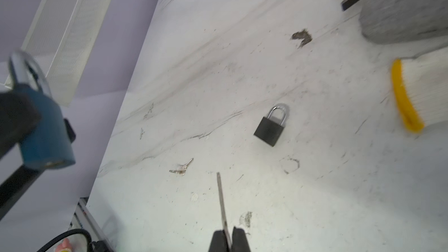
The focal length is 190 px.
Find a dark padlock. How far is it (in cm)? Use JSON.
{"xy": [269, 130], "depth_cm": 25.2}
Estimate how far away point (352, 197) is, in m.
0.190
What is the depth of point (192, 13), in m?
0.477
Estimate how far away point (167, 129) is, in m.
0.409
